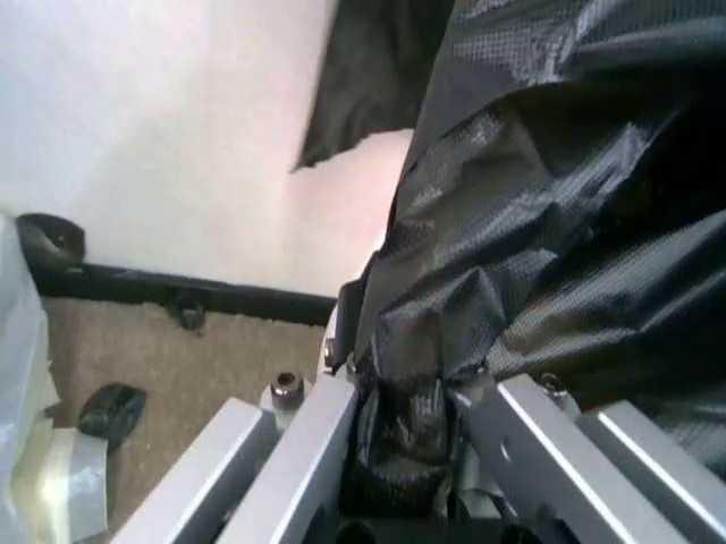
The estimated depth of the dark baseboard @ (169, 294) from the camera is 50.6 centimetres.
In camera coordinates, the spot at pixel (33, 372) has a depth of 35.6 centimetres.
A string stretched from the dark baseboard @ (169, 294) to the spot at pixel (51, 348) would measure 13.8 centimetres.
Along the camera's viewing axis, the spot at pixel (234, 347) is 53.5 centimetres out.
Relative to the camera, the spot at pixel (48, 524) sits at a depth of 34.2 centimetres.
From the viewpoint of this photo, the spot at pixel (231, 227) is 46.2 centimetres away.
